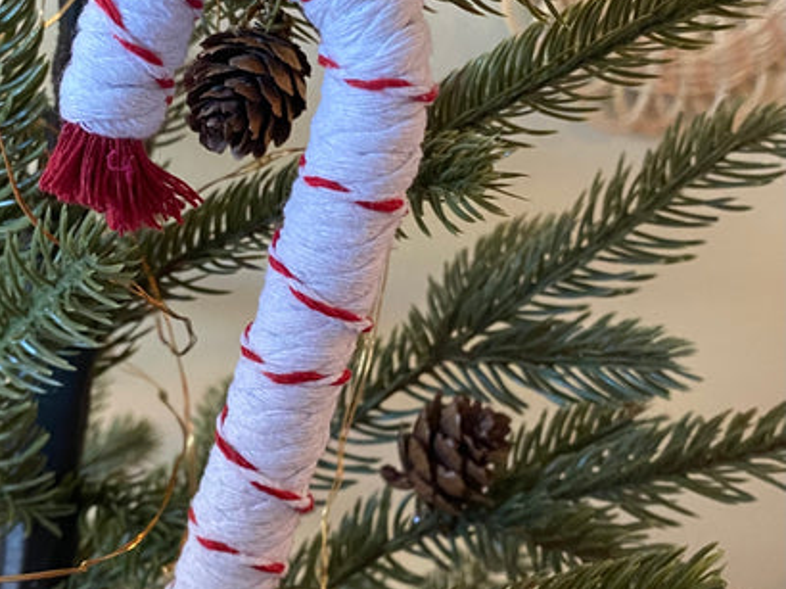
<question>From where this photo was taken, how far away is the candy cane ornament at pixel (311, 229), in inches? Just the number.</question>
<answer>9.7</answer>
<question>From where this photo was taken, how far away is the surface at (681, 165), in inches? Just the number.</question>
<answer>12.8</answer>
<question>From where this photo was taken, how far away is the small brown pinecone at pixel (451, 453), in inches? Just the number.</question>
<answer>12.4</answer>
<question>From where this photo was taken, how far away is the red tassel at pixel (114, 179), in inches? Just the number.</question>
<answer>9.9</answer>
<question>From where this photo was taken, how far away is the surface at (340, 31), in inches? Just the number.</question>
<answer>9.4</answer>
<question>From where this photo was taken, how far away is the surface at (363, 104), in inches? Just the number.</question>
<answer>9.4</answer>
